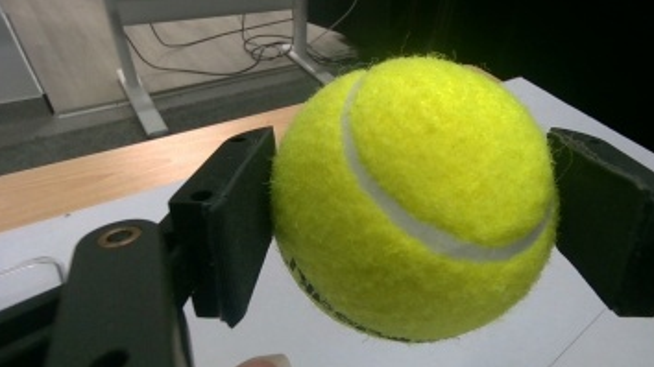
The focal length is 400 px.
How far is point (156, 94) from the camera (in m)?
1.669
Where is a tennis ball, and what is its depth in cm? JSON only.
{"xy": [414, 194], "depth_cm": 6.4}
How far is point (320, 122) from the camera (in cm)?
7.2
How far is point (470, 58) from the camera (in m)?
1.566
